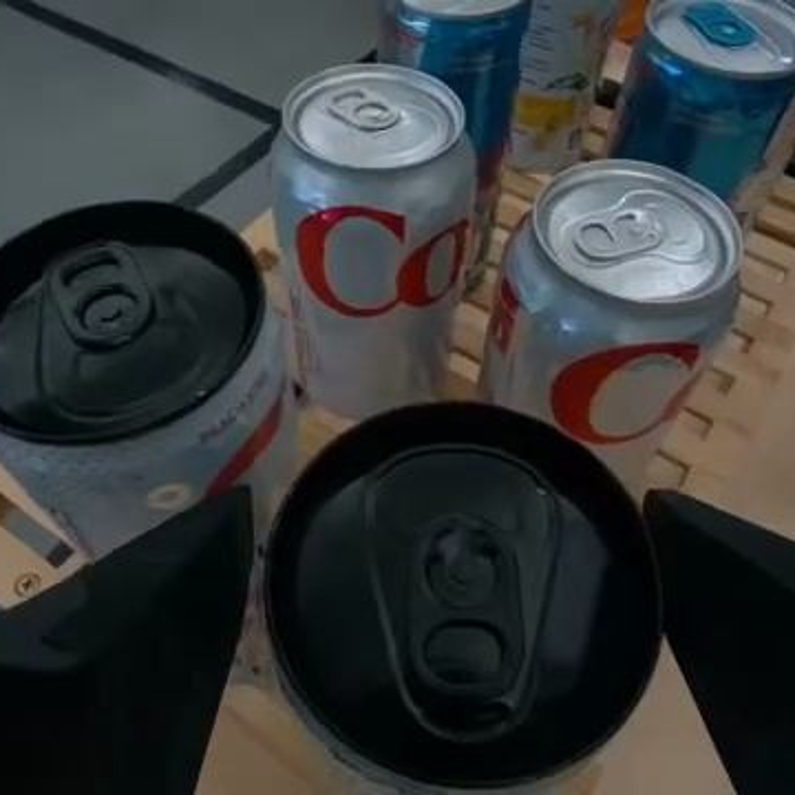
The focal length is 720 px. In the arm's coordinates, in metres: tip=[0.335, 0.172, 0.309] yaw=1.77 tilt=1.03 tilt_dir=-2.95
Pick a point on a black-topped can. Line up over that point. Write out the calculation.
Black-topped can: pixel (458, 579)
Going straight down, the gripper lands at: (466, 529)
Offset right in the image ≈ -0.002 m
Offset up in the image ≈ -0.012 m
Image right, in the arm's axes = (cos(yaw), sin(yaw)) = (cos(1.77), sin(1.77)) = (-0.198, 0.980)
Image up, in the arm's axes = (-sin(yaw), cos(yaw)) = (-0.980, -0.198)
Move = offset right × image right + offset up × image up = -0.002 × (-0.198, 0.980) + (-0.012) × (-0.980, -0.198) = (0.012, 0.000) m
Goal = tip + move = (0.335, 0.172) + (0.012, 0.000) = (0.347, 0.172) m
Distance to move = √(0.012² + 0.000²) = 0.012 m
Lined up to begin with (within 0.02 m)? 0.012 < 0.02, so yes
